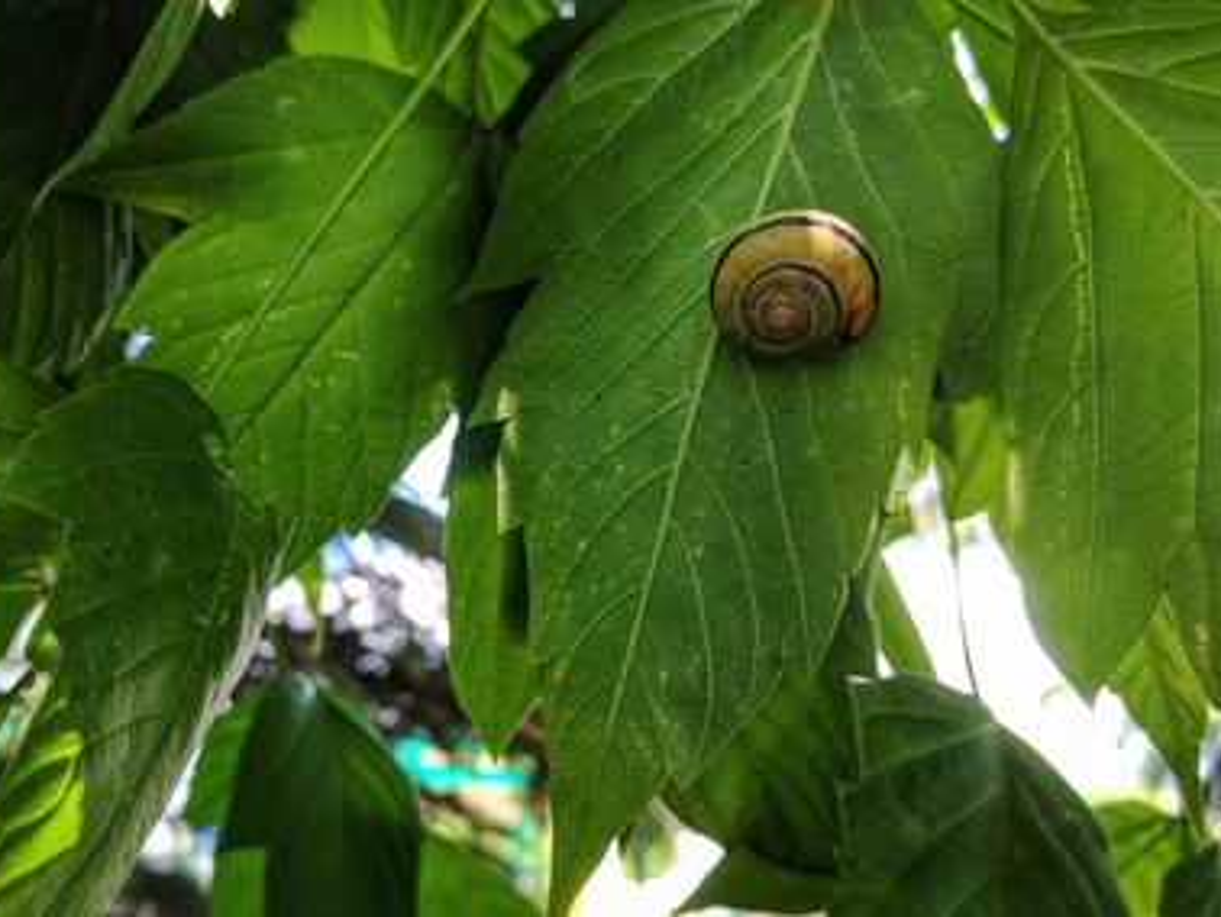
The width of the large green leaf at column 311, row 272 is 4.6 cm.
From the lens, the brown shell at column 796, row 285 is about 34.0 cm away.
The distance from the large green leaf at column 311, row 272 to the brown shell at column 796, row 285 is 8.5 cm.
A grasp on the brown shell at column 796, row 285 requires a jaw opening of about 2.0 cm.
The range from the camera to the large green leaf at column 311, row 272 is 40.3 cm.
